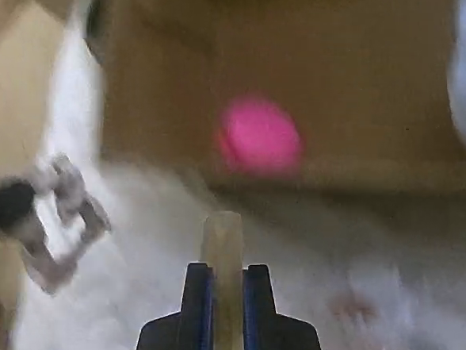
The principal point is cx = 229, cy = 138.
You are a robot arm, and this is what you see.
Relative to the camera, where is the pink soft toy? Axes are x right, y up, z backward; units are centimeters.
Answer: [2.0, 1.2, -29.2]
